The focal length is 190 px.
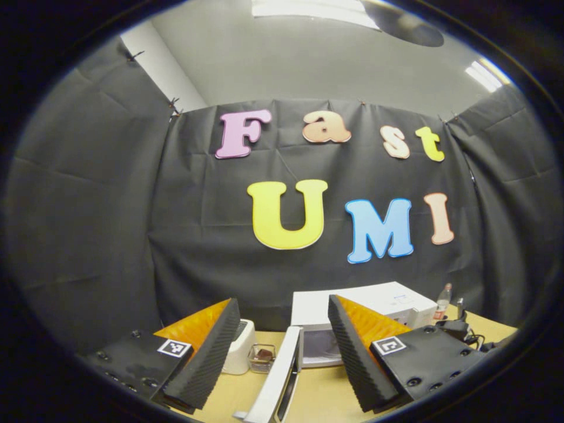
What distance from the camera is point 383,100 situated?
181.7 centimetres

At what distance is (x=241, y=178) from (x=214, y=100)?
7.101ft

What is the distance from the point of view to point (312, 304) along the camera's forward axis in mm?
513

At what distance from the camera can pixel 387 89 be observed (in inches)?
63.22

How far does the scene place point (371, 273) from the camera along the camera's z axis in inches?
28.85

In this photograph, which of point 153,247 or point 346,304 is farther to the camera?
point 153,247

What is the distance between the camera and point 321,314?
1.447 feet

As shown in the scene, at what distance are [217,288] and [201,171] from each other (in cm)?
62.8

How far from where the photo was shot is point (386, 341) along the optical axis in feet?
0.202

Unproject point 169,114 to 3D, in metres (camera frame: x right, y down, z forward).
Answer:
(-0.714, -0.707, 0.890)

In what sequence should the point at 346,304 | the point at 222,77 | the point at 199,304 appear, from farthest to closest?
the point at 222,77 > the point at 199,304 > the point at 346,304

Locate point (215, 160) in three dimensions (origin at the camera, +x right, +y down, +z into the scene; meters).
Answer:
(-0.329, -0.290, 0.868)

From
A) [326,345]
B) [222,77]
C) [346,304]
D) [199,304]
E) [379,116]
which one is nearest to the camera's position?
[346,304]

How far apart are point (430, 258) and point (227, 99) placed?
289.7cm

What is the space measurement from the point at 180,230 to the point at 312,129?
33.74 inches

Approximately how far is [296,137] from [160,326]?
1311 millimetres

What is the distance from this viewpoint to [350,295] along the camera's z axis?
544 mm

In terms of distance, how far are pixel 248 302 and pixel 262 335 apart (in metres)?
0.197

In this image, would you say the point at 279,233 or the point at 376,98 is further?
the point at 376,98

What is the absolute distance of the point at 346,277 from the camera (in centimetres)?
73.1

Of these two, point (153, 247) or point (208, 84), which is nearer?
point (153, 247)

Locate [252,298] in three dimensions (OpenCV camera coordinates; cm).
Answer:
(-12.1, 41.2, 70.5)

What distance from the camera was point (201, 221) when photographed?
77.8cm
